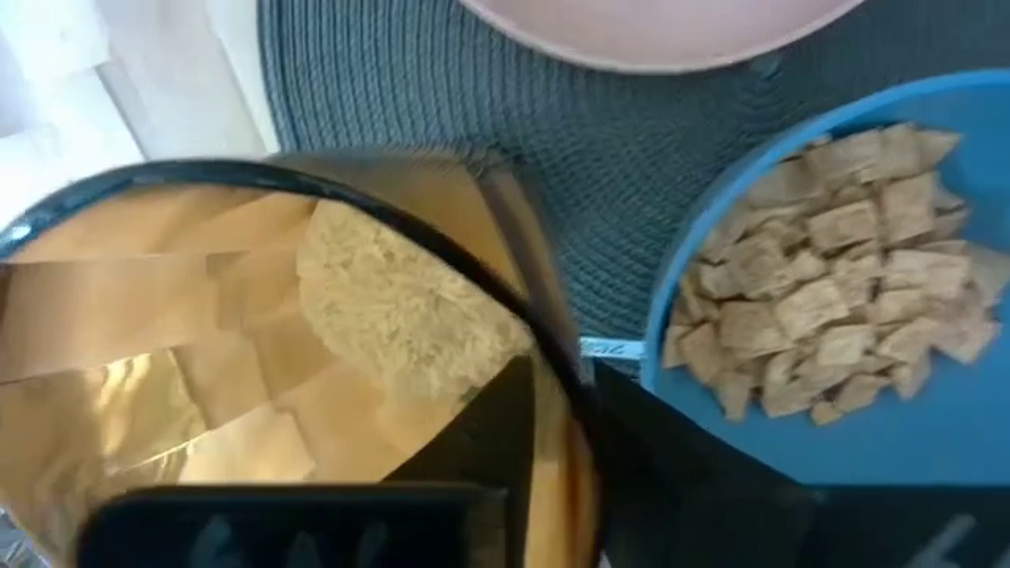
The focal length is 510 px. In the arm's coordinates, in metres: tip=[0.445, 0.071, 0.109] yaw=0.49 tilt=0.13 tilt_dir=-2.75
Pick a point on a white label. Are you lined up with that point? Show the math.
White label: pixel (602, 347)
Where the gripper would land: (570, 247)
Offset right in the image: about 0.015 m
Offset up in the image: about -0.046 m
Image right, in the arm's axes = (cos(yaw), sin(yaw)) = (cos(0.49), sin(0.49)) = (0.882, 0.471)
Image up, in the arm's axes = (-sin(yaw), cos(yaw)) = (-0.471, 0.882)
Move = offset right * image right + offset up * image up = 0.015 * (0.882, 0.471) + (-0.046) * (-0.471, 0.882) = (0.035, -0.034) m
Target = tip + move = (0.445, 0.071) + (0.035, -0.034) = (0.480, 0.037) m
Length of the move = sqrt(0.035^2 + (-0.034)^2) = 0.049 m
Lined up (within 0.02 m)? 0.049 >= 0.02, so no
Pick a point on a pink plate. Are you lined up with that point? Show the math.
Pink plate: pixel (639, 37)
Where the gripper would land: (570, 247)
Offset right in the image: about 0.021 m
Offset up in the image: about 0.077 m
Image right, in the arm's axes = (cos(yaw), sin(yaw)) = (cos(0.49), sin(0.49)) = (0.882, 0.471)
Image up, in the arm's axes = (-sin(yaw), cos(yaw)) = (-0.471, 0.882)
Move = offset right * image right + offset up * image up = 0.021 * (0.882, 0.471) + 0.077 * (-0.471, 0.882) = (-0.018, 0.078) m
Target = tip + move = (0.445, 0.071) + (-0.018, 0.078) = (0.427, 0.149) m
Length of the move = sqrt((-0.018)^2 + 0.078^2) = 0.080 m
Lined up (within 0.02 m)? 0.080 >= 0.02, so no
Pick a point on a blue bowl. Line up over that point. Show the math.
Blue bowl: pixel (935, 439)
Where the gripper would land: (570, 247)
Offset right in the image: about 0.134 m
Offset up in the image: about -0.058 m
Image right, in the arm's axes = (cos(yaw), sin(yaw)) = (cos(0.49), sin(0.49)) = (0.882, 0.471)
Image up, in the arm's axes = (-sin(yaw), cos(yaw)) = (-0.471, 0.882)
Move = offset right * image right + offset up * image up = 0.134 * (0.882, 0.471) + (-0.058) * (-0.471, 0.882) = (0.146, 0.012) m
Target = tip + move = (0.445, 0.071) + (0.146, 0.012) = (0.591, 0.083) m
Length of the move = sqrt(0.146^2 + 0.012^2) = 0.146 m
Lined up already (within 0.02 m)? 0.146 >= 0.02, so no
